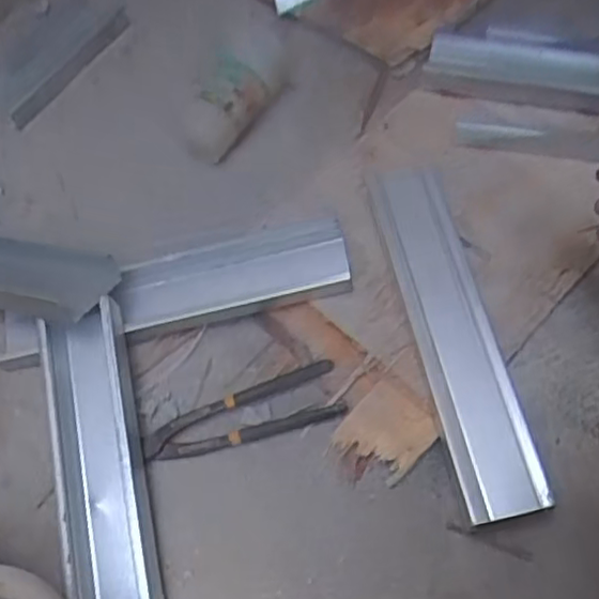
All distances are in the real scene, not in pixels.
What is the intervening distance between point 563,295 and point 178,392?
1.359ft

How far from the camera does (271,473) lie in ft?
2.222

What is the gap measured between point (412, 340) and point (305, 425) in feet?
0.453

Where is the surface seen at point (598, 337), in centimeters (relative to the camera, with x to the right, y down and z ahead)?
(30.9, 3.9, 71.6)

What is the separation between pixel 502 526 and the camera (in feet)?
2.045

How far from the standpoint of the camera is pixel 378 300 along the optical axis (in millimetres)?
743

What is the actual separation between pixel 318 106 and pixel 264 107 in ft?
0.224

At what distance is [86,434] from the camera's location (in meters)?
0.681

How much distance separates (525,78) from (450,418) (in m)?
0.481

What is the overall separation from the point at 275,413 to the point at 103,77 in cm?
52.2

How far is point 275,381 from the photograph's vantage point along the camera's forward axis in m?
0.716

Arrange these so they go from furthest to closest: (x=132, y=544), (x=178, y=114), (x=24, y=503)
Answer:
(x=178, y=114), (x=24, y=503), (x=132, y=544)

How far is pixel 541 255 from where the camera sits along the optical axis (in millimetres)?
755

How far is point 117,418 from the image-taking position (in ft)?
2.164

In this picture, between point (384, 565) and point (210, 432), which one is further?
point (210, 432)

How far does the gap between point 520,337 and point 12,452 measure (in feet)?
1.730

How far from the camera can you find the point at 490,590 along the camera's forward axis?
59.6cm

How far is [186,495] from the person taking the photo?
2.201 ft

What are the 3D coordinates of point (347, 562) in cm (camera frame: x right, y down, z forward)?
(4.3, 23.7, 62.7)

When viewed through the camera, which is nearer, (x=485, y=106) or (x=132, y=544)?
(x=132, y=544)

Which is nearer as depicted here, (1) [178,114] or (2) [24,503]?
(2) [24,503]

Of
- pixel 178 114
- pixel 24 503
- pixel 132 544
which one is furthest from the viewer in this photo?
pixel 178 114

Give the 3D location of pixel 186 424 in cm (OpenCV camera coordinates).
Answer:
(-11.1, 12.3, 70.0)
